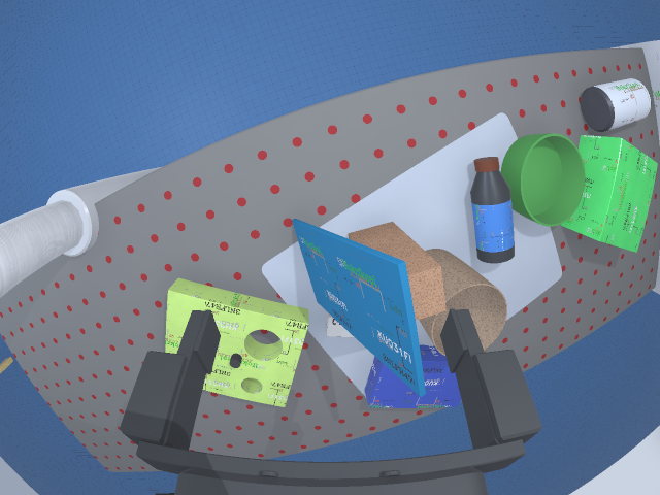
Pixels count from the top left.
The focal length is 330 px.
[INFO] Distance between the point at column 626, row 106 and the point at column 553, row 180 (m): 0.164
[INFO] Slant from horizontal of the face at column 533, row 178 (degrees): 0
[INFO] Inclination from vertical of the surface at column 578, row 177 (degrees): 2
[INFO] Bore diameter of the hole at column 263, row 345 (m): 0.047
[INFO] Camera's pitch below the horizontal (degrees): 72
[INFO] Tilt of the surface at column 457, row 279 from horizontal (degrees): 90
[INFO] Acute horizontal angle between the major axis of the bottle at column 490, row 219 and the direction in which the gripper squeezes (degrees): 76
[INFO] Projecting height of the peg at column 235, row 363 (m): 0.013
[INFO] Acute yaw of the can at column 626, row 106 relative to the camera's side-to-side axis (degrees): 21
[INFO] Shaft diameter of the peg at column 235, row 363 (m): 0.014
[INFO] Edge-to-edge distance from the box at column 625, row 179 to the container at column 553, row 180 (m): 0.021
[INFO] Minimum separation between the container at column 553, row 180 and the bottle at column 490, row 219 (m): 0.006
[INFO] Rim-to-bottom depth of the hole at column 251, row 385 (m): 0.030
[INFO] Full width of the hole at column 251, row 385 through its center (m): 0.029
